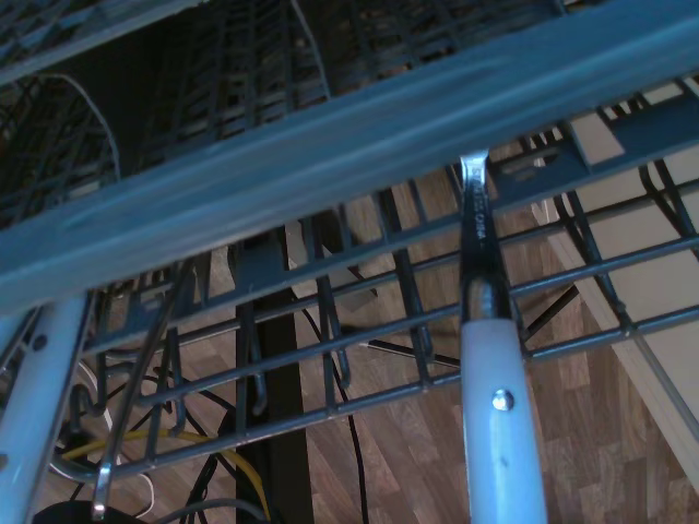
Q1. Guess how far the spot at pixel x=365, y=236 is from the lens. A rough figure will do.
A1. 1.26 m.

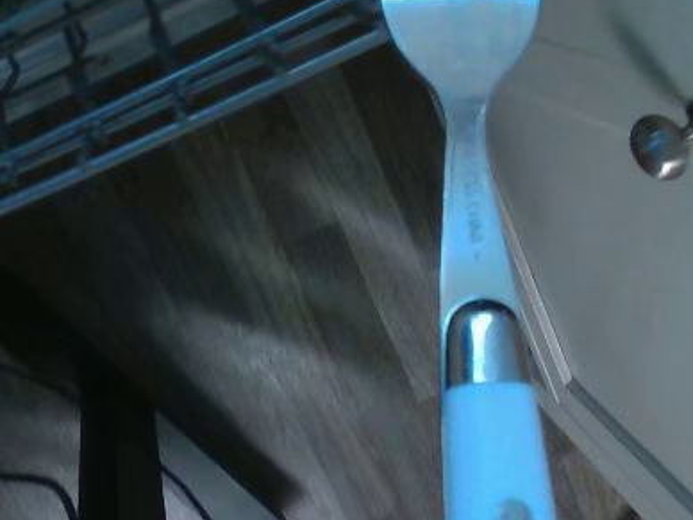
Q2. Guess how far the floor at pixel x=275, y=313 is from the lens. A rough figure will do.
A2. 1.24 m.

